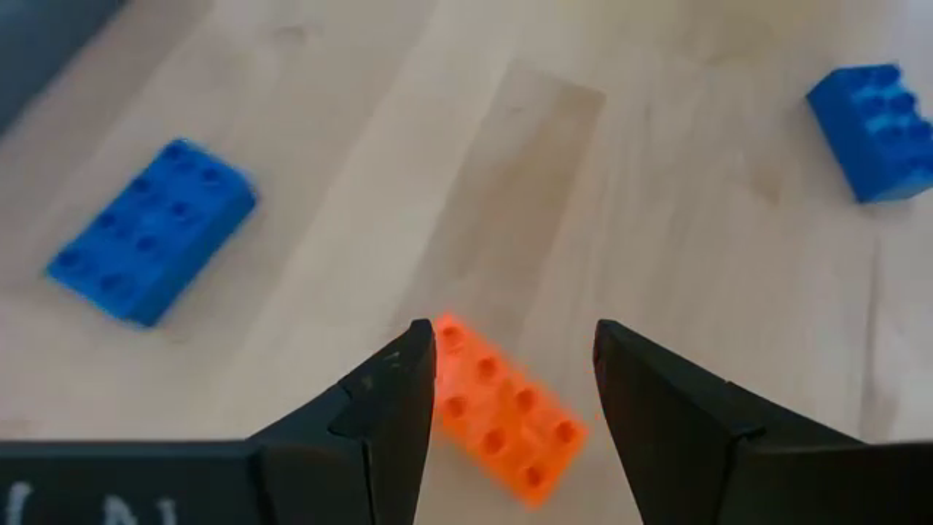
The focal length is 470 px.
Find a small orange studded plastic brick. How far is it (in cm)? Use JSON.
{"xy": [500, 416], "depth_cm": 15.1}
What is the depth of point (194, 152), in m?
0.171
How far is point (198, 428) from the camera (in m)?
0.158
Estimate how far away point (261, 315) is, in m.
0.173
